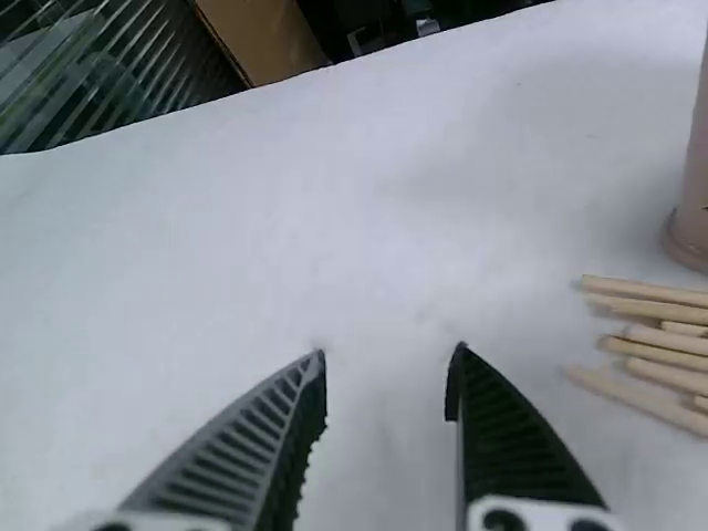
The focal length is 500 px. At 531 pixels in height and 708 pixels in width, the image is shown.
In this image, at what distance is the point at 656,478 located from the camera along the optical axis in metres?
0.153

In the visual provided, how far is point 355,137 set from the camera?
0.324m

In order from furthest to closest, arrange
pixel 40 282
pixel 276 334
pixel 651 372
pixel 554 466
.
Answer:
pixel 40 282
pixel 276 334
pixel 651 372
pixel 554 466

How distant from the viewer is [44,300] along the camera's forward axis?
1.148ft

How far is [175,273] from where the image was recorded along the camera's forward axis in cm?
31.0

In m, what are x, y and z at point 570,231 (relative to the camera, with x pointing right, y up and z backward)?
(0.095, 0.015, -0.219)

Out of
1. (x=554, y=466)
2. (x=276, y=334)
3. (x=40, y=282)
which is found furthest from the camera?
(x=40, y=282)

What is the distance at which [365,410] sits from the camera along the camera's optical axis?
206mm

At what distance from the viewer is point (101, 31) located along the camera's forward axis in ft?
2.324

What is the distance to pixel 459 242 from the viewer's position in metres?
0.239

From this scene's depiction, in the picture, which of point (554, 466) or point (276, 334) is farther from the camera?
point (276, 334)

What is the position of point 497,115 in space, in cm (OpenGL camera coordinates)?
(8.2, 8.5, -28.4)

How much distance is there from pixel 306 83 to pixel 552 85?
188 mm

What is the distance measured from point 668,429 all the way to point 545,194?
0.116 meters

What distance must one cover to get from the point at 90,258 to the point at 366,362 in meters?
0.245

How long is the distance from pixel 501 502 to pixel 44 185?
1.671 ft

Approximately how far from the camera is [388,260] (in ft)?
0.820

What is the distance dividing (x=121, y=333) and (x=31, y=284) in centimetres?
12.7

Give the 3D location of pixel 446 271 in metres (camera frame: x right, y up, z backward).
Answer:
(0.044, -0.003, -0.232)

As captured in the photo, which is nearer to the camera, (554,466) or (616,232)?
(554,466)

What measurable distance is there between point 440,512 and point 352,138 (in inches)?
8.99

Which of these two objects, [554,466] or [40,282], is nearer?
[554,466]

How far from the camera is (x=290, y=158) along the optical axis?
0.338m
